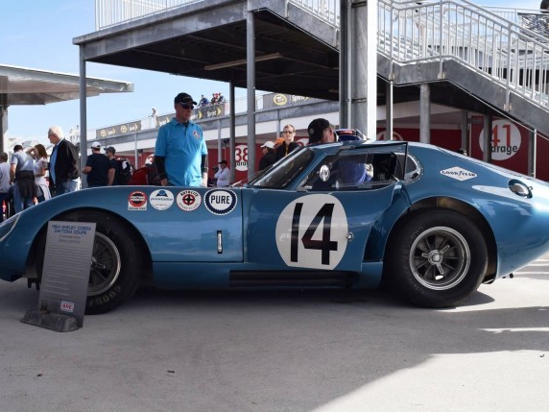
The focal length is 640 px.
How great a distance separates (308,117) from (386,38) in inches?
458

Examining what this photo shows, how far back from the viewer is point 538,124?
999cm

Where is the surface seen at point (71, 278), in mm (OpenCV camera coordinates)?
(-1361, 483, 4291)

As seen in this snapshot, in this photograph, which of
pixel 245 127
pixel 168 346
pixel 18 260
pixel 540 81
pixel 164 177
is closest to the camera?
pixel 168 346

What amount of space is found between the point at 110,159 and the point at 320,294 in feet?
26.0

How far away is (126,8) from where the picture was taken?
12.1 metres

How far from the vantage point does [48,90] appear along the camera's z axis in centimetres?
1649

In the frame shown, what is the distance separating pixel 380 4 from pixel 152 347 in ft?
30.2

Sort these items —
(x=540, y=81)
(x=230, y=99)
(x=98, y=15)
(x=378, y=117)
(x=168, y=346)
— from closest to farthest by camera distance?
(x=168, y=346) < (x=540, y=81) < (x=98, y=15) < (x=230, y=99) < (x=378, y=117)

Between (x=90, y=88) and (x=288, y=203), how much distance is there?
1138cm

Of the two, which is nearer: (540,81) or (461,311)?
(461,311)

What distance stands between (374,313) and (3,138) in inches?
579

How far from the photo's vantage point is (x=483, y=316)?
4.58 m

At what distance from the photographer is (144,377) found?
10.5 ft

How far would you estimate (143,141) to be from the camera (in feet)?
118

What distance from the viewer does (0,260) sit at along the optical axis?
461 centimetres

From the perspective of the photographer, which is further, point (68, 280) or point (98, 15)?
point (98, 15)

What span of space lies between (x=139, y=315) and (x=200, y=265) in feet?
1.83

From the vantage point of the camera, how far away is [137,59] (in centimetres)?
1366

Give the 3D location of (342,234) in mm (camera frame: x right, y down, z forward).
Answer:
(489, 208, 4652)

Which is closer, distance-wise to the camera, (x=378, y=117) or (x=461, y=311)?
(x=461, y=311)

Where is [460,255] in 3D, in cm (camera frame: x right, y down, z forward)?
(137, 37, 475)

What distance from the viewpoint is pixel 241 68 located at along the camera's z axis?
14905 millimetres
